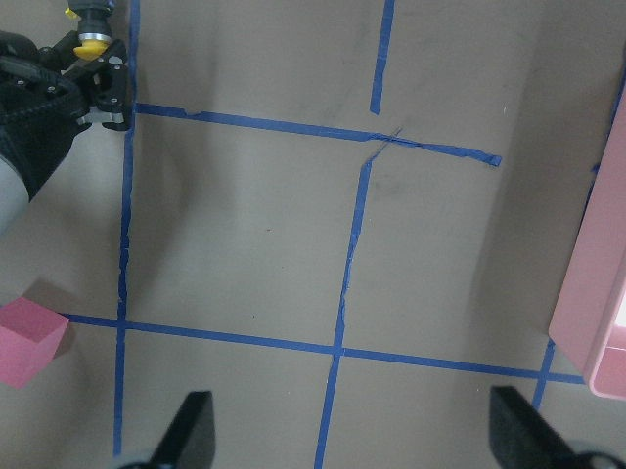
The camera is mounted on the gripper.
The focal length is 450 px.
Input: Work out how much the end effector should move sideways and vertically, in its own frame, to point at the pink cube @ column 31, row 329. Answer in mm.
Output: left: 309, down: 76
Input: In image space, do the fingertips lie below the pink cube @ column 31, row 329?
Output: yes
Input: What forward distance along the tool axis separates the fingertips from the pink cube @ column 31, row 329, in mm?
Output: 306
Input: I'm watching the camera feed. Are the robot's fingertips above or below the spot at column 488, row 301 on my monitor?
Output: below
